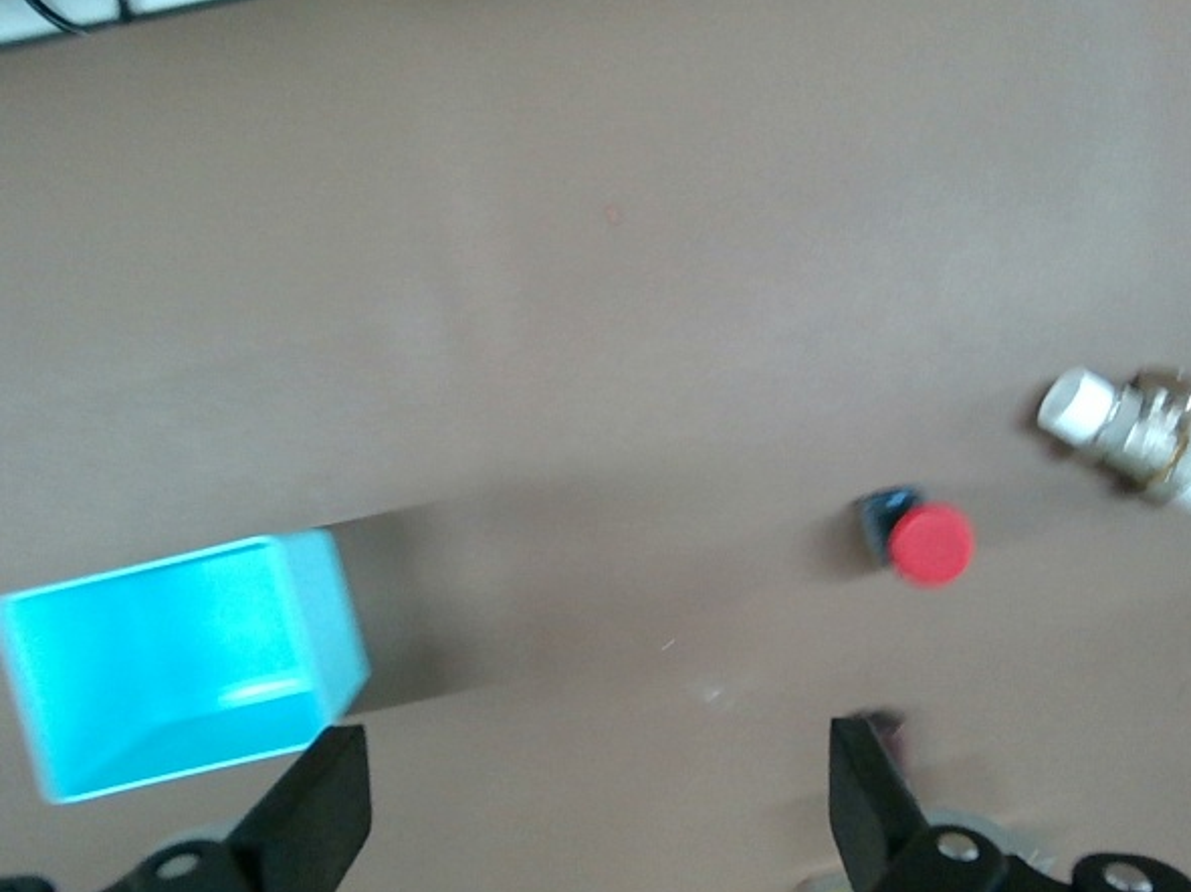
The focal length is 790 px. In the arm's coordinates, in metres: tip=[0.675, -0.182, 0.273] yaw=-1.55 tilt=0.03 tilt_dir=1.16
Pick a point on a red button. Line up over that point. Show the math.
Red button: at (931, 545)
Spot straight below the gripper: (649, 517)
Gap right in the picture ~ 0.134 m
Gap up in the picture ~ -0.002 m
Picture right, in the arm's axes = (cos(yaw), sin(yaw)) = (cos(-1.55), sin(-1.55)) = (0.021, -1.000)
Picture up, in the arm's axes = (-sin(yaw), cos(yaw)) = (1.000, 0.021)
Move = gap right * picture right + gap up * picture up = 0.134 * (0.021, -1.000) + (-0.002) * (1.000, 0.021) = (0.001, -0.134) m
Target = tip + move = (0.675, -0.182) + (0.001, -0.134) = (0.676, -0.316) m
Length of the move = sqrt(0.001**2 + (-0.134)**2) = 0.134 m
Already lined up (within 0.02 m)? 0.134 >= 0.02, so no
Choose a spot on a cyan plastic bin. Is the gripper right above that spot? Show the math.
Cyan plastic bin: at (208, 658)
Spot straight below the gripper: (649, 517)
Gap right in the picture ~ -0.259 m
Gap up in the picture ~ -0.081 m
Picture right, in the arm's axes = (cos(yaw), sin(yaw)) = (cos(-1.55), sin(-1.55)) = (0.021, -1.000)
Picture up, in the arm's axes = (-sin(yaw), cos(yaw)) = (1.000, 0.021)
Move = gap right * picture right + gap up * picture up = -0.259 * (0.021, -1.000) + (-0.081) * (1.000, 0.021) = (-0.086, 0.257) m
Target = tip + move = (0.675, -0.182) + (-0.086, 0.257) = (0.589, 0.075) m
Length of the move = sqrt((-0.086)**2 + 0.257**2) = 0.271 m
Lined up (within 0.02 m)? 0.271 >= 0.02, so no
